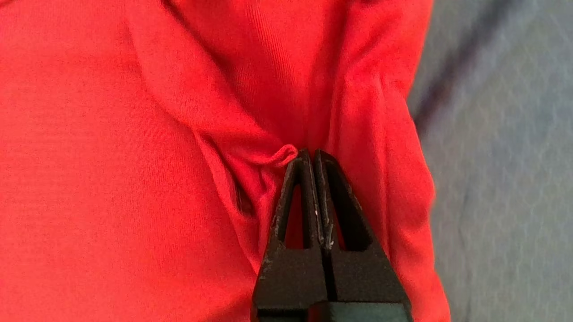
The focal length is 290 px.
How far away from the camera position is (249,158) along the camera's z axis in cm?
11.6

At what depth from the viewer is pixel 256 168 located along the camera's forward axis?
4.68 inches

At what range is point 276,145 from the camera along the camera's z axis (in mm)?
119

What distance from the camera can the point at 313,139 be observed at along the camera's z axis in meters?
0.119
